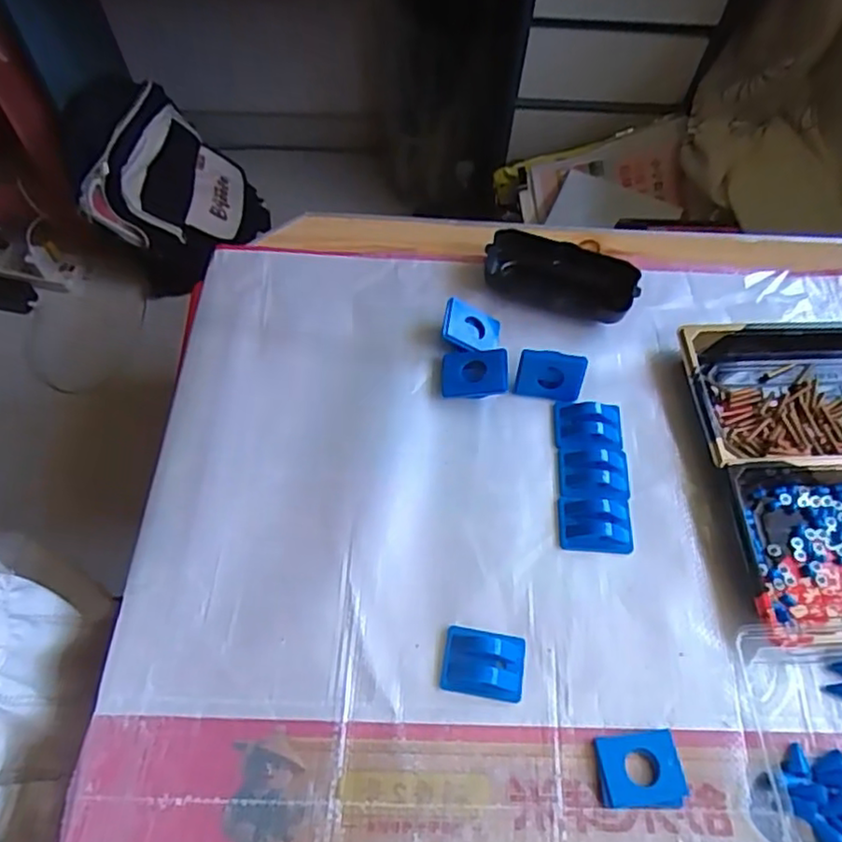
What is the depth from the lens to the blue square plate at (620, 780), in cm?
33.6
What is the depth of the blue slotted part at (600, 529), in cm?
39.7
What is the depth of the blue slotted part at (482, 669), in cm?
35.7
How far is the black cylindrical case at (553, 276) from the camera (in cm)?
48.1
